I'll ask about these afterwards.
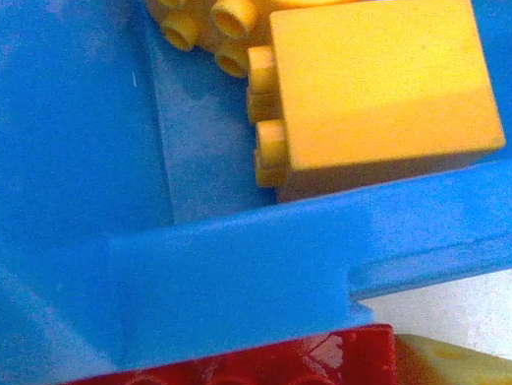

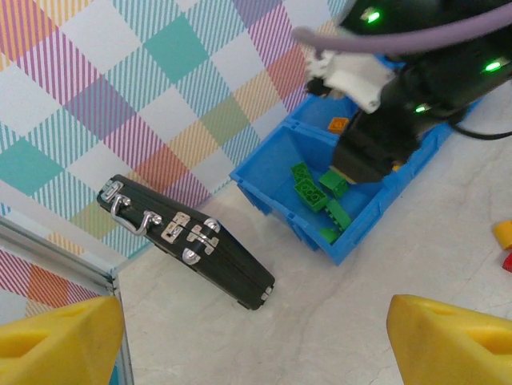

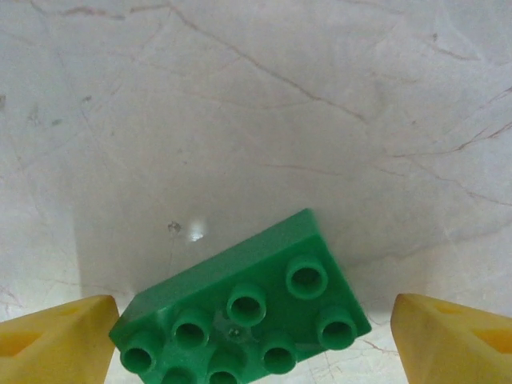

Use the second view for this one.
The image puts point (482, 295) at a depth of 0.40 m.
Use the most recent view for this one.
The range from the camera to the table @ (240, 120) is 0.09 m.
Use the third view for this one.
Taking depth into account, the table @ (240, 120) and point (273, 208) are 0.03 m apart.
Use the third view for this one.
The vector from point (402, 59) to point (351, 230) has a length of 0.05 m.
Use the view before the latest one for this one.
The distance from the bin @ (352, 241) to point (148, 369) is 0.42 m.
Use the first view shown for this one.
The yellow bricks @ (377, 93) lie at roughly 0.07 m from the camera.
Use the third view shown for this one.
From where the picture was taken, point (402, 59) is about 0.08 m away.
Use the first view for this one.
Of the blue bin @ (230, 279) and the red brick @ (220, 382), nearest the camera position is the blue bin.
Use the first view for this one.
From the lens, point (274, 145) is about 0.07 m away.
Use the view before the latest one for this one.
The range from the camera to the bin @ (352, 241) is 0.49 m.
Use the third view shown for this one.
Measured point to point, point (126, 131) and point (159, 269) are 0.04 m apart.
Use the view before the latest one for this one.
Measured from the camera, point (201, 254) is 0.38 m away.
